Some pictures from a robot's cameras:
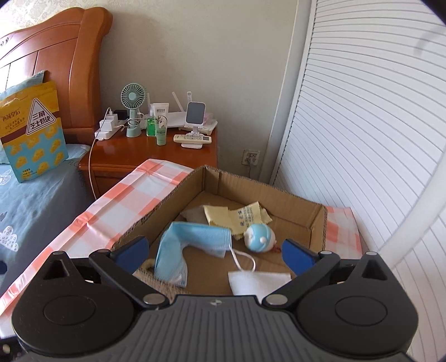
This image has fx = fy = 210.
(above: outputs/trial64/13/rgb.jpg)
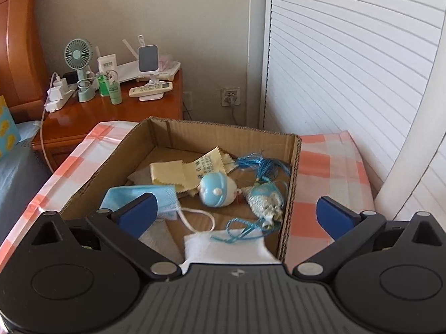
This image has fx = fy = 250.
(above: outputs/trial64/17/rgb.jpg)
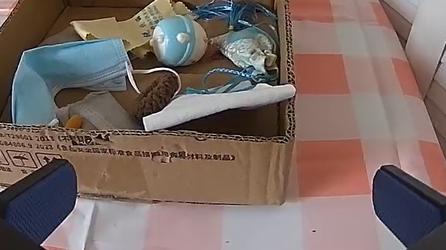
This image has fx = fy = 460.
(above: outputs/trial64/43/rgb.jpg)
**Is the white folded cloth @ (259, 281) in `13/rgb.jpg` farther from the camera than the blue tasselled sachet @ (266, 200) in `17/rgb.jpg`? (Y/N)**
N

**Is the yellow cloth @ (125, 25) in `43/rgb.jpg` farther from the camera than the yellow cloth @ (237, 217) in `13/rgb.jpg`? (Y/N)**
Y

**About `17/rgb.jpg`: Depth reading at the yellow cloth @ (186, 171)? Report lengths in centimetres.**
about 37.2 cm

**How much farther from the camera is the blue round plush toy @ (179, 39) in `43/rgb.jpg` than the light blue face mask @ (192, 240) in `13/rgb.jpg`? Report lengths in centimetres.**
10.0 cm

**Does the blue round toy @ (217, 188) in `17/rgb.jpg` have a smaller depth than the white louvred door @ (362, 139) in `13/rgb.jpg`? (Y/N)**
Y

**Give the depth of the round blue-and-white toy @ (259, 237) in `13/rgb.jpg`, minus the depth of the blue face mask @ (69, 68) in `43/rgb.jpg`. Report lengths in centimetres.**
-7.3 cm

